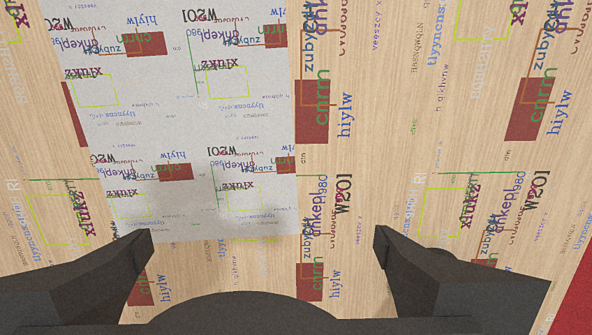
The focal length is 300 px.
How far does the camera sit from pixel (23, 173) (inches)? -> 12.6 inches
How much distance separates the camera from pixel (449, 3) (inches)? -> 10.6 inches
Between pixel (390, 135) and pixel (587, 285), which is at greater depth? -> Pixel (587, 285)
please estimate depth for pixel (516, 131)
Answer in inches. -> 12.5 inches
